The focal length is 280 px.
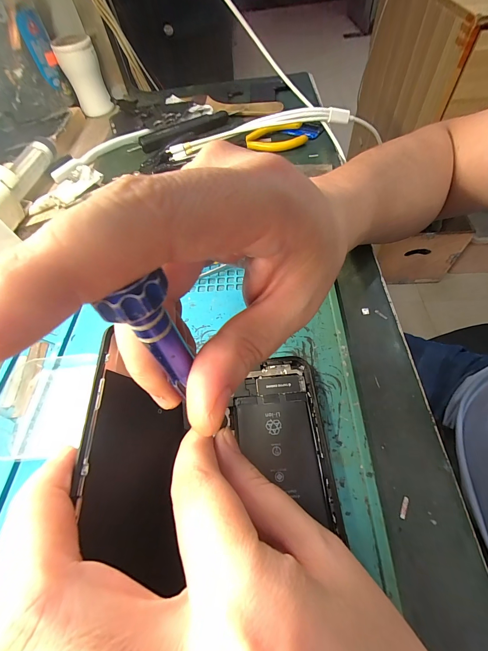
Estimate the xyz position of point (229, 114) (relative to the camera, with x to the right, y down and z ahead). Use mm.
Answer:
(-20, -296, 396)

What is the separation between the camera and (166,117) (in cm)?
39.2

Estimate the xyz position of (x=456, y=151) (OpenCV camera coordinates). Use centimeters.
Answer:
(18.1, -14.8, 24.0)

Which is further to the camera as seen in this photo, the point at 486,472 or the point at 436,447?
the point at 486,472

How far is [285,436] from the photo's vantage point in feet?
0.532

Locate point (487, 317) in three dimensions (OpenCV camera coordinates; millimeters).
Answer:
(945, -30, 1093)

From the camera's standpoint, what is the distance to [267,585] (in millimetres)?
71

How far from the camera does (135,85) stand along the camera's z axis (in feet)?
1.551

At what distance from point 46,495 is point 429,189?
0.300 m

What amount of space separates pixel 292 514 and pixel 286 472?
0.143 feet

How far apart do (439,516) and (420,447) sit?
32 mm

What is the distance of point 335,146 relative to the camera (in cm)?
32.8

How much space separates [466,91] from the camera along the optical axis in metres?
0.547

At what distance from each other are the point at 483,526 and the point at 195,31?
0.871 m

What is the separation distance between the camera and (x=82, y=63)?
1.281 feet

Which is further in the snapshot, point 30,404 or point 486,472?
point 486,472

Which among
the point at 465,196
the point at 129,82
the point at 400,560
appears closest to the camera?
the point at 400,560

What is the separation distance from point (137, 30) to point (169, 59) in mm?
76

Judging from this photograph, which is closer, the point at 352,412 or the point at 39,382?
the point at 352,412

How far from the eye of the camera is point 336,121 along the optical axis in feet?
1.038

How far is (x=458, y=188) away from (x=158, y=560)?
1.099 ft

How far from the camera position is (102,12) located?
0.369 m

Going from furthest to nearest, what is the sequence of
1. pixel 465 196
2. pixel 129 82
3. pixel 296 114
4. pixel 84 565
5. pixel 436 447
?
pixel 129 82
pixel 296 114
pixel 465 196
pixel 436 447
pixel 84 565
